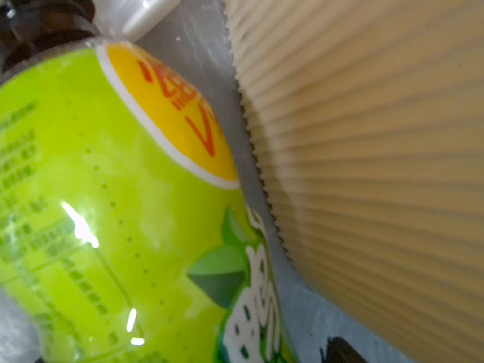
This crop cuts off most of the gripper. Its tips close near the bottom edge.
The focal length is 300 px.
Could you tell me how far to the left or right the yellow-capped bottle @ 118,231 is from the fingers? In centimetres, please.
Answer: Left by 1.5 centimetres.
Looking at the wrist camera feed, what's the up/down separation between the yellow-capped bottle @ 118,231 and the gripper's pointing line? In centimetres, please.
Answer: Up by 5.2 centimetres.
